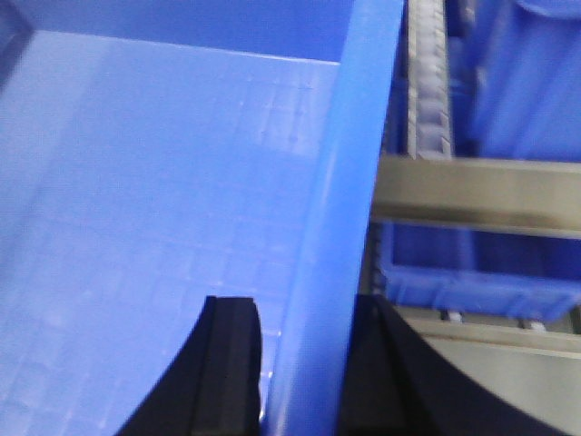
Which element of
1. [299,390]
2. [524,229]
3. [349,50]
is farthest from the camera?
[524,229]

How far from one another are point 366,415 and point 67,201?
10.92 inches

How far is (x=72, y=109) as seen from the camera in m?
0.333

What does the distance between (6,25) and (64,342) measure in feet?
0.788

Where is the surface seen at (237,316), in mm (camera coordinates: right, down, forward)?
(-12, 25, 100)

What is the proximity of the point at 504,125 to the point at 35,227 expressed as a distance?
1.127 ft

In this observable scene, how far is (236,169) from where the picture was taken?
0.975ft

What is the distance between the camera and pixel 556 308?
813 millimetres

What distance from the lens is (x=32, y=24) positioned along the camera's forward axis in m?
0.365

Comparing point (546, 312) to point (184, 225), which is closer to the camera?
point (184, 225)

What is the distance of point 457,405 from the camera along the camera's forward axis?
0.225 ft

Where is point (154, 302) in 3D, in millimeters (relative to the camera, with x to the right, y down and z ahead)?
(-79, 58, 262)

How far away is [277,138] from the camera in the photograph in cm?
30.4

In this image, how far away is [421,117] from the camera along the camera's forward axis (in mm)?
421

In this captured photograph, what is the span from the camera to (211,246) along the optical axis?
27.3 cm

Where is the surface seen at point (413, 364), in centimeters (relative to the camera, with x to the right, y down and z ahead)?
(2.2, 2.9, 8.2)

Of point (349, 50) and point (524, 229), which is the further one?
point (524, 229)

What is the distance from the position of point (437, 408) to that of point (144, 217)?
24.4 cm

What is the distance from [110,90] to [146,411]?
30.4cm

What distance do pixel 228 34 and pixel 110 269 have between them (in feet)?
0.591

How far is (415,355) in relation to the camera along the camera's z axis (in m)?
0.085

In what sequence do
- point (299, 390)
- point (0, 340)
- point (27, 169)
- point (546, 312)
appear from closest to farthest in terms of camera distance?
point (299, 390)
point (0, 340)
point (27, 169)
point (546, 312)

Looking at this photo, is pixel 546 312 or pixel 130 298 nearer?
pixel 130 298
